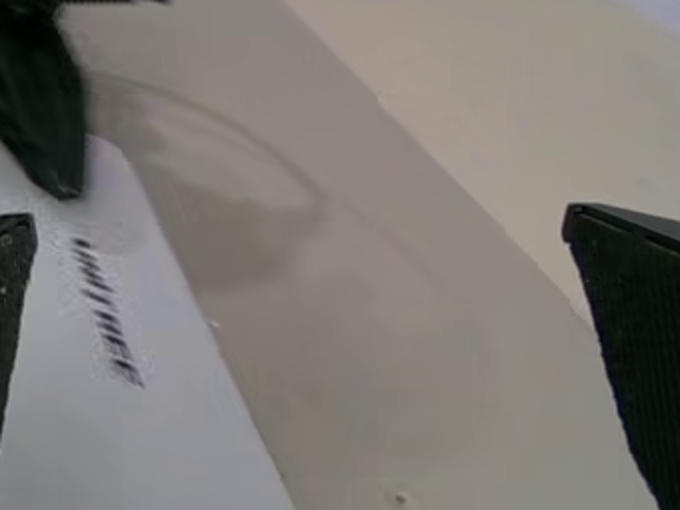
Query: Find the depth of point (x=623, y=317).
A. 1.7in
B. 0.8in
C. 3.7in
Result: C.
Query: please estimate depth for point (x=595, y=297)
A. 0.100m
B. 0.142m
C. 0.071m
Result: A.
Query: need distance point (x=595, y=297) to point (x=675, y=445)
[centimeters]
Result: 2.2cm.
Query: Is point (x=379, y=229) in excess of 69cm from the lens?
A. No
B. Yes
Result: A.
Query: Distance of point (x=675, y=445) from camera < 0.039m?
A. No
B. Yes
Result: A.
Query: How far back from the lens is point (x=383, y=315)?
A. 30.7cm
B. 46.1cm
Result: A.
